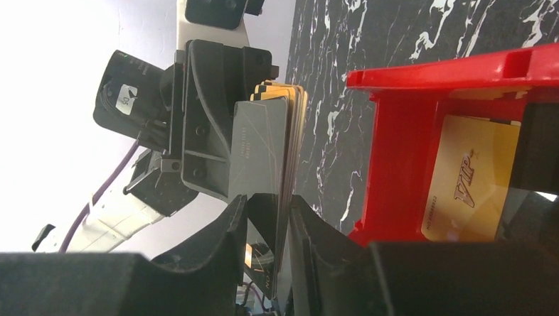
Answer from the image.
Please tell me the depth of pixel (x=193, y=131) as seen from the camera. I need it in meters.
0.213 m
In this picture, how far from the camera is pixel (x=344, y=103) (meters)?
0.361 m
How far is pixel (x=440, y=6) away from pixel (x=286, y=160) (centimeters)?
17.5 cm
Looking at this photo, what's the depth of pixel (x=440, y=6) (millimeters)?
217 mm
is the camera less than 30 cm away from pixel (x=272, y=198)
yes
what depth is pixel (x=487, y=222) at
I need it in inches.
6.7 in
